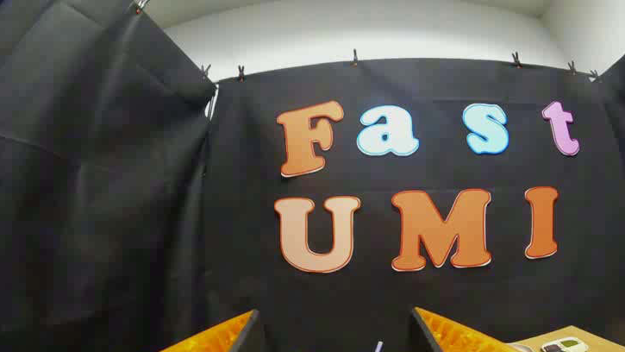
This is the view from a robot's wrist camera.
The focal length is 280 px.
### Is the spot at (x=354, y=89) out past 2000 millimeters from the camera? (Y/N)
N.

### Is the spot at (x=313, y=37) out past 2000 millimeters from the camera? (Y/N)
N.

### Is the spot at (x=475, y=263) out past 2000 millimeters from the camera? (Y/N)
N.

